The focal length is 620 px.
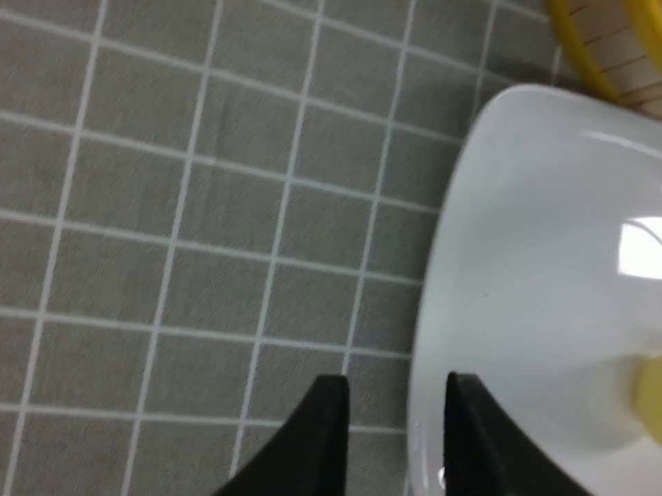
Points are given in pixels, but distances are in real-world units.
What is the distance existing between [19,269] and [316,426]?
0.754 feet

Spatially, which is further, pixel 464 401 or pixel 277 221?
pixel 277 221

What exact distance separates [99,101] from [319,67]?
10.6 cm

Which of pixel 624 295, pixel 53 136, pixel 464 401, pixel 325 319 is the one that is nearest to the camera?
pixel 464 401

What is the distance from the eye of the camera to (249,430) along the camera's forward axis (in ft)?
1.02

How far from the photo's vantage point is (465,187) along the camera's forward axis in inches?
12.96

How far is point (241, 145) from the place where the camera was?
0.31 metres

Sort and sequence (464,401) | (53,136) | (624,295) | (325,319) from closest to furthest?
(464,401) → (53,136) → (325,319) → (624,295)

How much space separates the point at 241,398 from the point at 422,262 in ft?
0.39

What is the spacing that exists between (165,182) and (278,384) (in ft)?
0.37

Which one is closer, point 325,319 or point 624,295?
point 325,319

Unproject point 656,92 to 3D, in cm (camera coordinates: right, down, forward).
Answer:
(17.9, -8.6, 33.5)

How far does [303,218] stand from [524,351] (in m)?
0.15

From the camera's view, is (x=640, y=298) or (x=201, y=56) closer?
(x=201, y=56)

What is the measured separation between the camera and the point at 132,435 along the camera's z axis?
295 millimetres

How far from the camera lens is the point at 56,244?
28.4cm

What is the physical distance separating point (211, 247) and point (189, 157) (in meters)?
0.04

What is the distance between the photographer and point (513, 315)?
0.35m

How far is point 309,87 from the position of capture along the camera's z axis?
318 millimetres

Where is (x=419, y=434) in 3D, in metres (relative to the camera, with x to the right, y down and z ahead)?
(0.046, 0.098, 0.324)

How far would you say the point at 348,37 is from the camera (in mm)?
324

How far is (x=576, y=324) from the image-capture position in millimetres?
364

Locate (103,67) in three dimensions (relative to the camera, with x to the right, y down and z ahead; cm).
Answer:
(-10.1, -8.1, 28.9)
